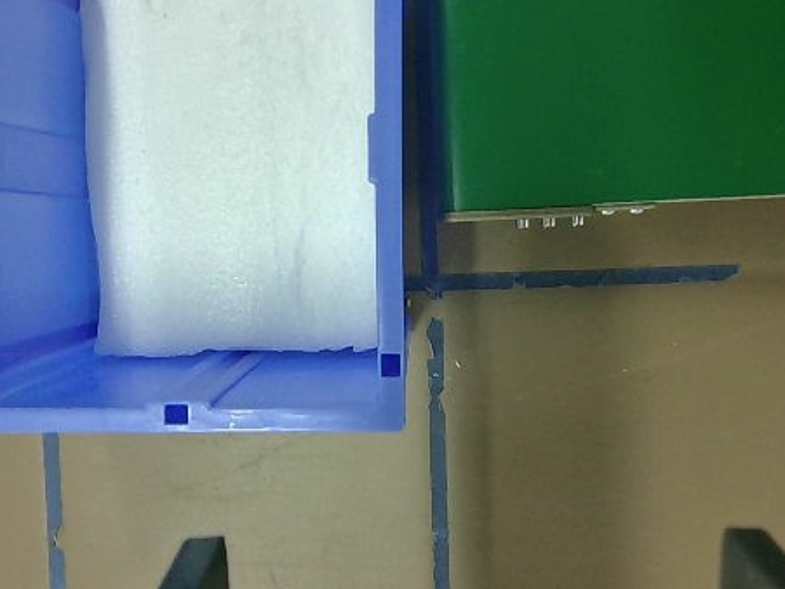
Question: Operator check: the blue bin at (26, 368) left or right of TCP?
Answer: left

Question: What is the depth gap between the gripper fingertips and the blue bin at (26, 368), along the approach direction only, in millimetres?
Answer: about 236 millimetres

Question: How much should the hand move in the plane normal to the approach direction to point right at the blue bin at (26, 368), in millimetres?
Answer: 201 millimetres left; 22 millimetres down

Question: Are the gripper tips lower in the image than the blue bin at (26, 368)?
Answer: yes

